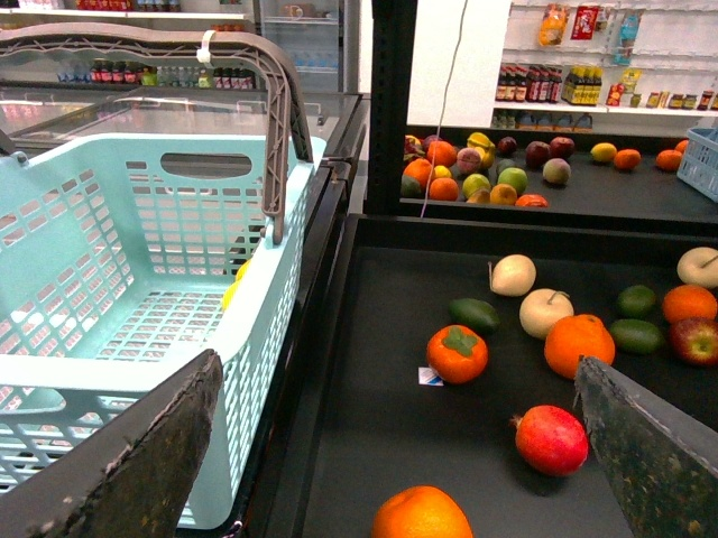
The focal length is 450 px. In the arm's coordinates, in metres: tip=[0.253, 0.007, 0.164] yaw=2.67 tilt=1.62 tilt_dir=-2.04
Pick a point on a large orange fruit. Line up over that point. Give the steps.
Large orange fruit: pixel (420, 512)
Where the gripper would land: below the picture
Gap right in the picture ≈ 0.058 m
Gap up in the picture ≈ 0.180 m
Picture right, in the arm's axes = (cos(yaw), sin(yaw)) = (cos(2.67), sin(2.67)) = (-0.891, 0.454)
Picture up, in the arm's axes = (-sin(yaw), cos(yaw)) = (-0.454, -0.891)
Move = gap right × picture right + gap up × picture up = 0.058 × (-0.891, 0.454) + 0.180 × (-0.454, -0.891) = (-0.133, -0.134) m
Target = tip + move = (0.253, 0.007) + (-0.133, -0.134) = (0.120, -0.127) m
Length of the move = √((-0.133)² + (-0.134)²) = 0.189 m
Lined up before moving (within 0.02 m)? 0.189 ≥ 0.02, so no
